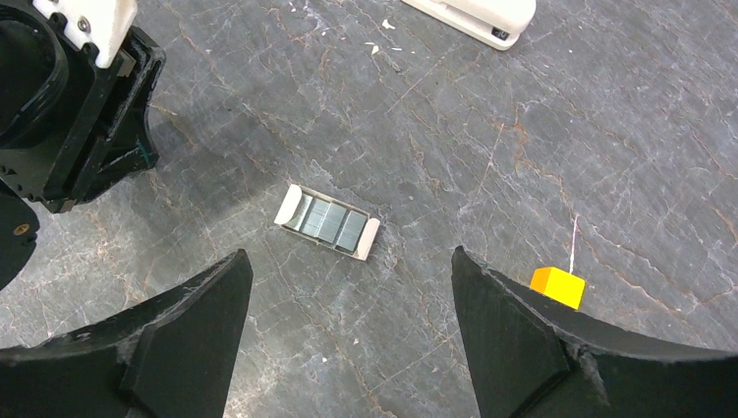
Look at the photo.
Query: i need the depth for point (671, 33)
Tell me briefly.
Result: Around 37.5 centimetres.
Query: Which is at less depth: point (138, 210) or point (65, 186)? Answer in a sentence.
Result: I'd say point (65, 186).
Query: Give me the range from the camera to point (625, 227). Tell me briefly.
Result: Looks like 33.1 centimetres.
